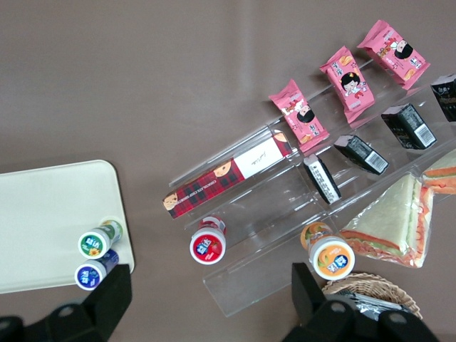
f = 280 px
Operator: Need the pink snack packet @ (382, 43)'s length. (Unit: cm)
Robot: ~12.1 cm
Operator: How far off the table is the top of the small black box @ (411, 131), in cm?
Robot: ~14.5 cm
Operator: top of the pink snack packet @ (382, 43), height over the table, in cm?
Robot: ~6.8 cm
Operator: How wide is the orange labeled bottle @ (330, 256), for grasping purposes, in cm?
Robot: ~5.0 cm
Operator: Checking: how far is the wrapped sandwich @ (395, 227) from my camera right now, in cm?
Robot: ~34.9 cm
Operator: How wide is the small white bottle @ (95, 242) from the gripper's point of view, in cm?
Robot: ~5.1 cm
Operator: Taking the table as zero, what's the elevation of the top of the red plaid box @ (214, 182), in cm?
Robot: ~11.4 cm
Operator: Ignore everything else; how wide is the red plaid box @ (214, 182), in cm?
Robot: ~4.1 cm
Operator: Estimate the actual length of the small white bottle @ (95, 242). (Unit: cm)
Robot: ~9.4 cm
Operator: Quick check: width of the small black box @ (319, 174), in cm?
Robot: ~3.0 cm
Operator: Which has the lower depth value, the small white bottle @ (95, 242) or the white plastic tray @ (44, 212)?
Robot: the small white bottle
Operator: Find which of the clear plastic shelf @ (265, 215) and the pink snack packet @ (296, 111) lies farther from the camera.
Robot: the clear plastic shelf
